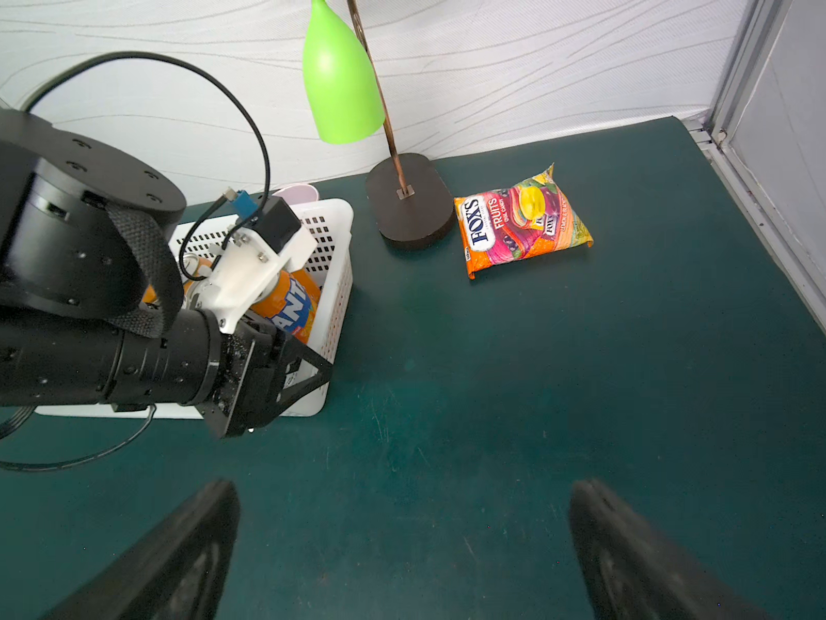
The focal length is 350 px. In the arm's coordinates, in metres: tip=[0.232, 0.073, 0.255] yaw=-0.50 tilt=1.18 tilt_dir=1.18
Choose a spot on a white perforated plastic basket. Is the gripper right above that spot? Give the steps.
White perforated plastic basket: pixel (326, 216)
Spot straight below the gripper: (476, 578)
Offset right in the image ≈ -0.131 m
Offset up in the image ≈ 0.344 m
Image right, in the arm's axes = (cos(yaw), sin(yaw)) = (cos(-0.50), sin(-0.50)) = (0.878, -0.479)
Image up, in the arm's axes = (-sin(yaw), cos(yaw)) = (0.479, 0.878)
Move = offset right × image right + offset up × image up = -0.131 × (0.878, -0.479) + 0.344 × (0.479, 0.878) = (0.050, 0.365) m
Target = tip + move = (0.232, 0.073) + (0.050, 0.365) = (0.282, 0.438) m
Length of the move = √(0.050² + 0.365²) = 0.368 m
Lined up (within 0.02 m)? 0.368 ≥ 0.02, so no
